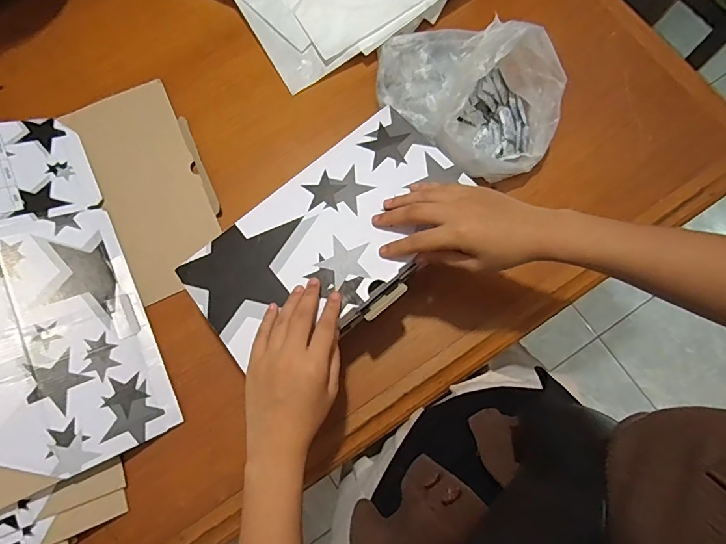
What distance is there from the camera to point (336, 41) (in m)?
0.576

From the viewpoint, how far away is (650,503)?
7.85 inches

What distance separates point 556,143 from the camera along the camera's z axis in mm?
584

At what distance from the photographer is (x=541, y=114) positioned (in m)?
0.524

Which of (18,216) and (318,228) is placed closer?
(318,228)

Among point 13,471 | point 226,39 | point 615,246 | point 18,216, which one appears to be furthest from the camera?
point 226,39

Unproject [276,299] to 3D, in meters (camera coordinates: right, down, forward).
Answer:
(-0.082, 0.026, 0.426)

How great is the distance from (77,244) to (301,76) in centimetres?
34.6

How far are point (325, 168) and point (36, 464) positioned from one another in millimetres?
408

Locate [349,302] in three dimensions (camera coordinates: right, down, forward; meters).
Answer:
(-0.013, 0.028, 0.419)

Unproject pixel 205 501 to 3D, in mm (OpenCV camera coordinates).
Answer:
(-171, 247, 495)

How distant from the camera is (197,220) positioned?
549mm

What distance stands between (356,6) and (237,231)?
14.19 inches

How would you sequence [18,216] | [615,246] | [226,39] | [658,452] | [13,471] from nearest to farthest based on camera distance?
[658,452] → [615,246] → [13,471] → [18,216] → [226,39]

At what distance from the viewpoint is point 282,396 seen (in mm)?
362

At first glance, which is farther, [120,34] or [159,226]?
[120,34]

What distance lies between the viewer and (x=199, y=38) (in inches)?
23.46

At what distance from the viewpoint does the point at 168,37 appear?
1.951ft

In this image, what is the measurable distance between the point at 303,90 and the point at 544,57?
0.964 ft

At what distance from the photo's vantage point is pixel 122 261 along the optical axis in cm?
53.2

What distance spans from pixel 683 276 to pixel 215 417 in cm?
47.2

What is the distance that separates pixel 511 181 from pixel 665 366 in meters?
0.974

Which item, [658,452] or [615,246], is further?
[615,246]
